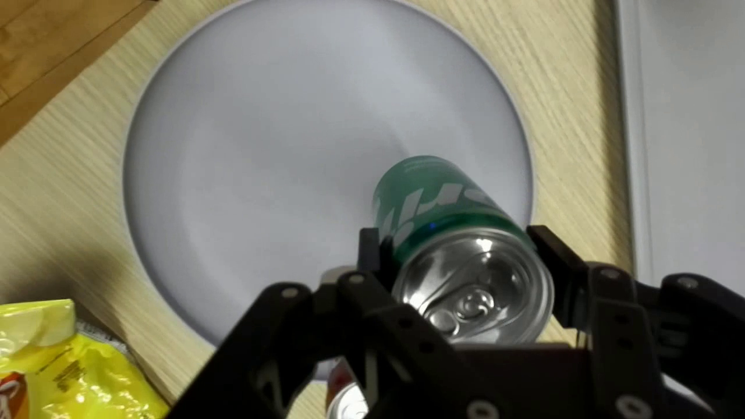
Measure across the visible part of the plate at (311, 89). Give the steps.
Actual size ~ 25.5 cm
Opposite edges: (125, 213), (493, 71)
Apparent size = sqrt((493 - 125)**2 + (213 - 71)**2) = 394 px
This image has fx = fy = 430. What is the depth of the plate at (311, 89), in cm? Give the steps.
Depth = focal length * actual size / apparent size = 430 * 25.5 / 394 = 27.8 cm
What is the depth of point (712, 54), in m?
0.274
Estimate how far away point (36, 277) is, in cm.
30.4
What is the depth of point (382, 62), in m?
0.265
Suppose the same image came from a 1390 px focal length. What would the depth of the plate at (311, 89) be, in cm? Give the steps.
Depth = focal length * actual size / apparent size = 1390 * 25.5 / 394 = 90.0 cm
